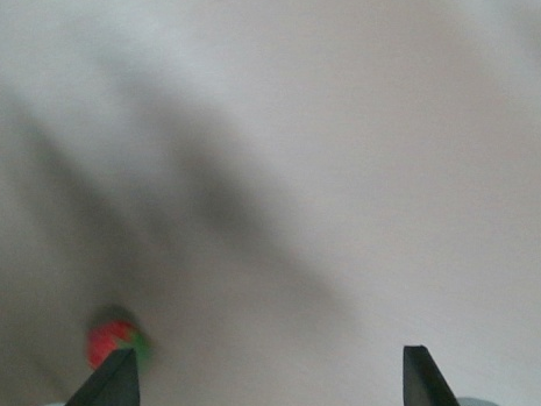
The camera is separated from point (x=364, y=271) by 26.6 cm.
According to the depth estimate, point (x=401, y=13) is 29.1 cm from the camera.
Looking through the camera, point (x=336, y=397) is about 25.5 cm away.
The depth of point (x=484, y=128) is 27.3 cm.
